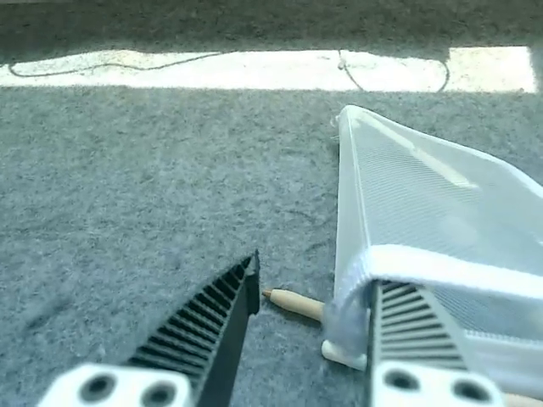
Would you say pixel (37, 35) or pixel (211, 97) is farther from the camera? Reply in plain English. -> Checking pixel (37, 35) against pixel (211, 97), the farther from the camera turns out to be pixel (37, 35).
Q: distance between pixel (272, 309) and pixel (211, 295)? Reply in plain English. -> The distance separating pixel (272, 309) and pixel (211, 295) is roughly 12.4 centimetres.
How far off is pixel (391, 361) from whoever took this picture? Reply in plain English. -> Pixel (391, 361) is at a depth of 7.7 centimetres.
Can you tell me whether pixel (272, 309) or pixel (211, 295) is closer to the camera? Reply in plain English. -> In the depth comparison of pixel (272, 309) and pixel (211, 295), the closer one is pixel (211, 295).
When you look at this photo, can you tell me which of the two, pixel (236, 243) or pixel (249, 287), is positioned farther away from the camera that took it? Reply in plain English. -> Checking pixel (236, 243) against pixel (249, 287), the farther from the camera turns out to be pixel (236, 243).
